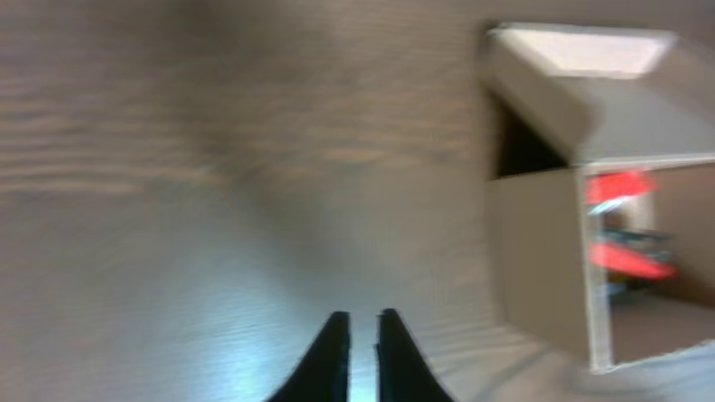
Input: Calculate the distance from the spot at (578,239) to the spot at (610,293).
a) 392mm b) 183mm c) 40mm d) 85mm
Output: b) 183mm
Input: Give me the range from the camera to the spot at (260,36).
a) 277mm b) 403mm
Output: a) 277mm
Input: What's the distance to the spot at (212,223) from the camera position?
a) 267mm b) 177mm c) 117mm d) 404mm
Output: a) 267mm
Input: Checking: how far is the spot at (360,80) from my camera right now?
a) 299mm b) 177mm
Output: a) 299mm
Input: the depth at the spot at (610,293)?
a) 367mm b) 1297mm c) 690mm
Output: a) 367mm
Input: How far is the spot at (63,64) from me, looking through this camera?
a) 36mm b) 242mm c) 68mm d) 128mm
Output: b) 242mm
